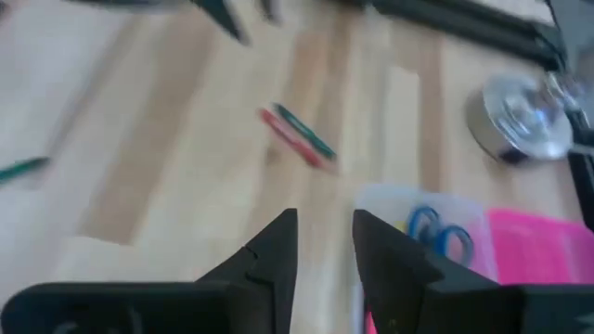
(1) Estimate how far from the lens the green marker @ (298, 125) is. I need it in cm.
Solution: 33.6 centimetres
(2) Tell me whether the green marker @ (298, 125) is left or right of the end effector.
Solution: left
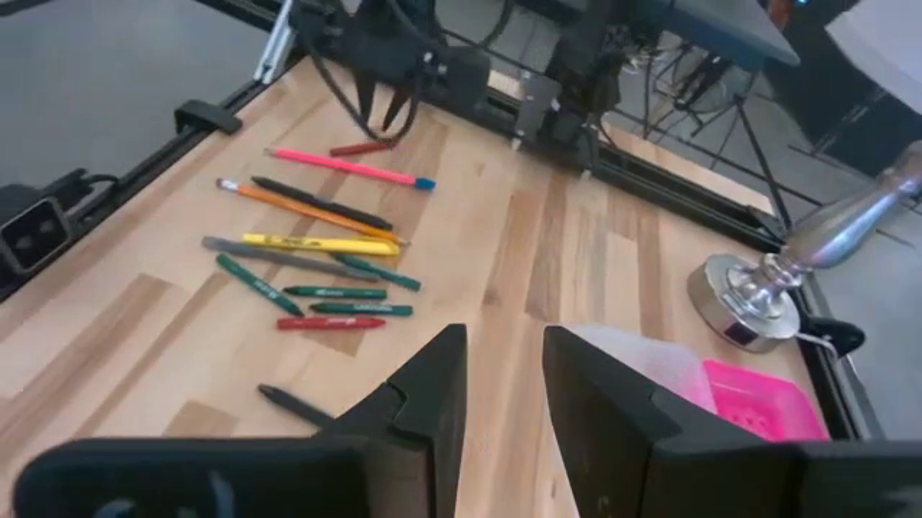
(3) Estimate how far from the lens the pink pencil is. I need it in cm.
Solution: 52.8 centimetres
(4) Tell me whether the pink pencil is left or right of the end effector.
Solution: left
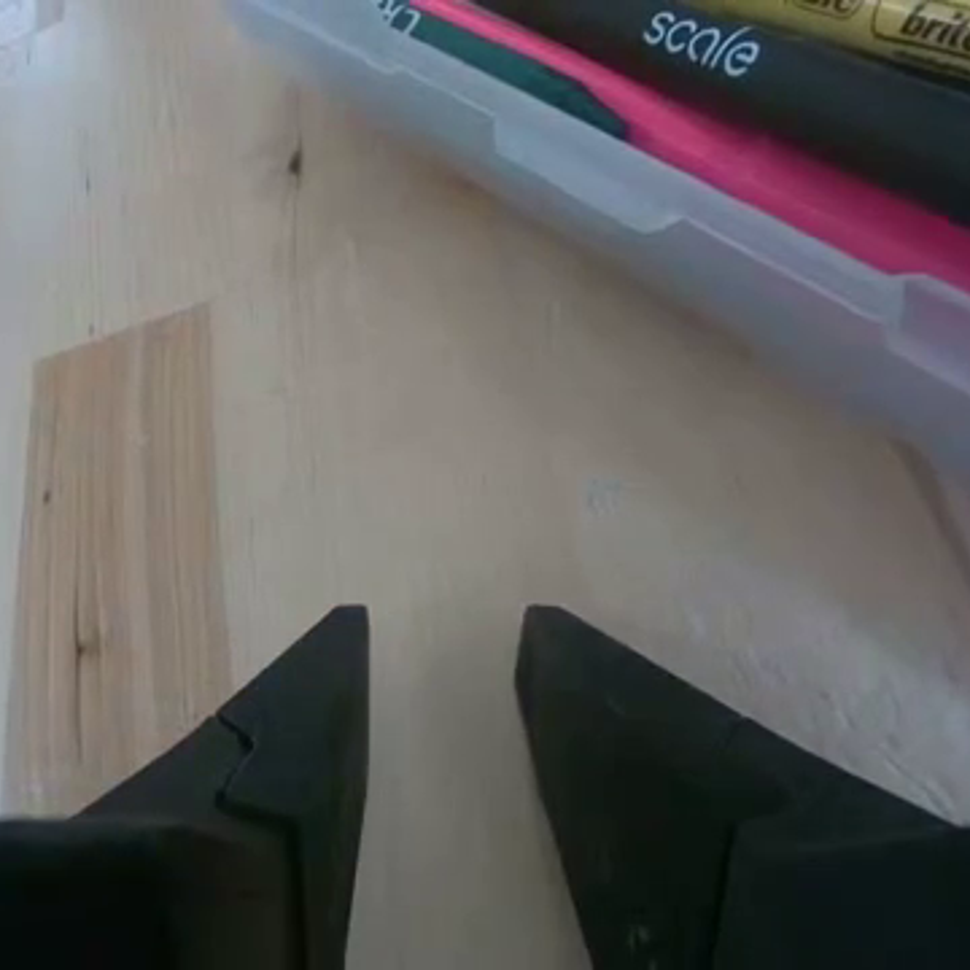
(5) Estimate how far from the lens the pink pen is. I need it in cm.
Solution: 8.3 centimetres
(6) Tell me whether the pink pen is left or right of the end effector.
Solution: right
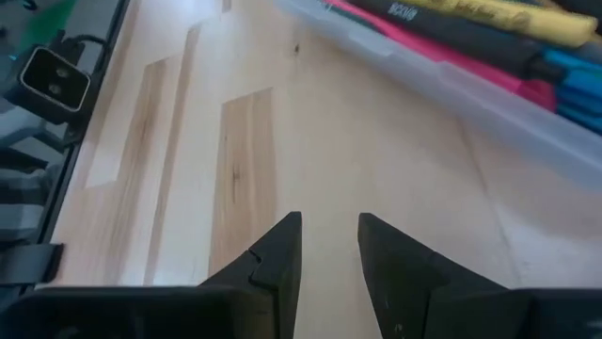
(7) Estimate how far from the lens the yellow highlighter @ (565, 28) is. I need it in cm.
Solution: 10.4 centimetres
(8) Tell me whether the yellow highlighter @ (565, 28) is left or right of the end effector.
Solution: right
